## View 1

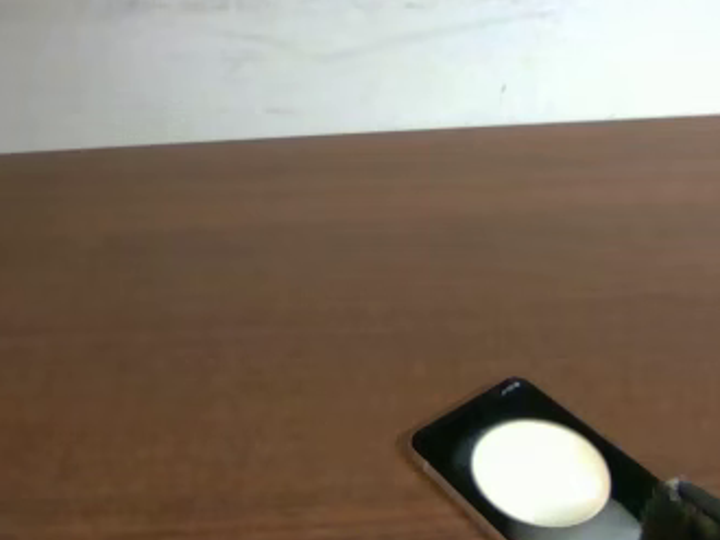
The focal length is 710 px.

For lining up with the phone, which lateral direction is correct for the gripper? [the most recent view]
right
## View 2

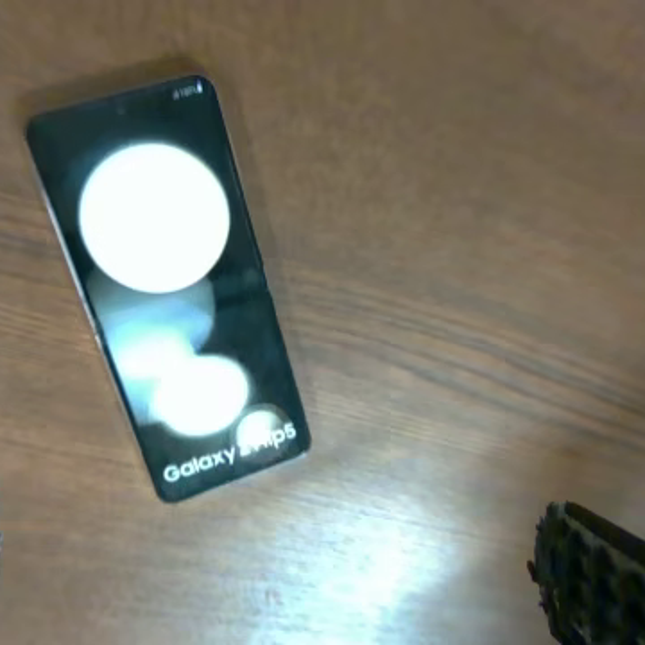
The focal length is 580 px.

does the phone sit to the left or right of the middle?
left
